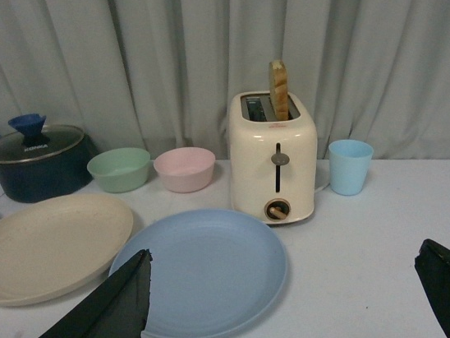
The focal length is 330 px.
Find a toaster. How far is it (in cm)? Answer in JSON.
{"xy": [272, 151], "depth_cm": 44.7}
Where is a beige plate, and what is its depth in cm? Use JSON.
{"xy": [45, 250], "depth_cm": 47.4}
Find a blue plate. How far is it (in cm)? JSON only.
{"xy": [219, 265], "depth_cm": 44.3}
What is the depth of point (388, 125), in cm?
66.0
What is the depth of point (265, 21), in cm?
56.3
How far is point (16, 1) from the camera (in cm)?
54.0
